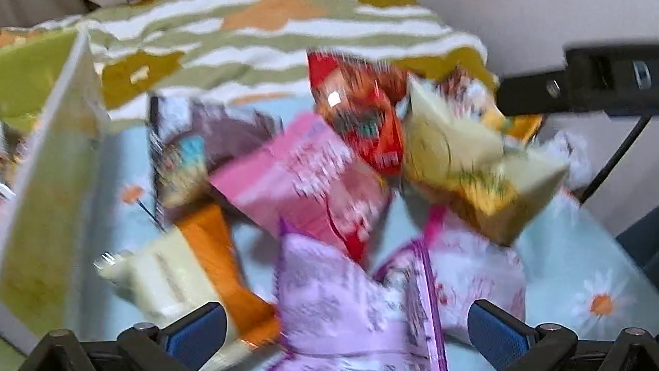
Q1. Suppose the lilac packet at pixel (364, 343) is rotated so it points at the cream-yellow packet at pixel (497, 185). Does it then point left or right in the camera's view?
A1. right

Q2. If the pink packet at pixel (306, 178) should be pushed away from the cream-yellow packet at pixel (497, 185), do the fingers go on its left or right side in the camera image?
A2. right

